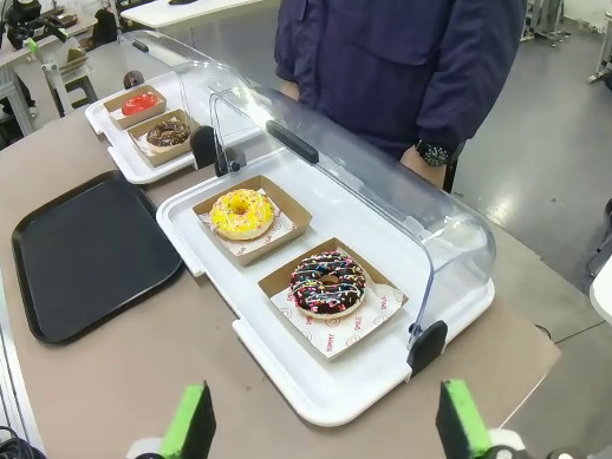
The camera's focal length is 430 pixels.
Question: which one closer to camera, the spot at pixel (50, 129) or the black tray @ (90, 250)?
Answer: The black tray @ (90, 250)

